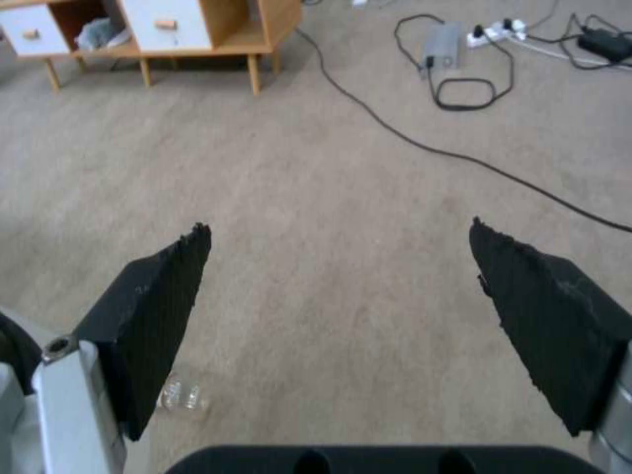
Quick one: how much further out is the spot at (x=199, y=194) than the spot at (x=454, y=182)?
172 millimetres
Looking from the camera, how much further away is the spot at (x=83, y=110) than the spot at (x=180, y=197)?
589 millimetres
Which one is closer to the lens, the spot at (x=207, y=91) or the spot at (x=592, y=71), in this image?
The spot at (x=592, y=71)
How far does the camera sit from the spot at (x=203, y=314)?
757 millimetres
I'm wondering how far the spot at (x=454, y=182) is from the spot at (x=207, y=91).
1179 millimetres
